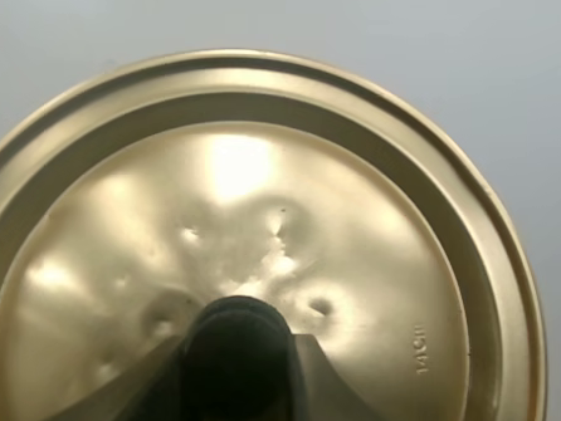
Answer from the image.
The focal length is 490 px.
Depth estimate for point x=505, y=195, please. Give it in centimeters. No need to be exact. Digits only.
=> 40
Checking: how far is point x=551, y=165 from my camera right now? Give it in centimeters. No need to be exact. Digits only.
=> 41
What's the 3D distance point x=427, y=13 to point x=28, y=79? Give it in centimeters. No need to be exact. Digits only.
=> 35
Check whether the distance from the camera to point x=427, y=13 is below 25 cm. (yes/no)
=> No.
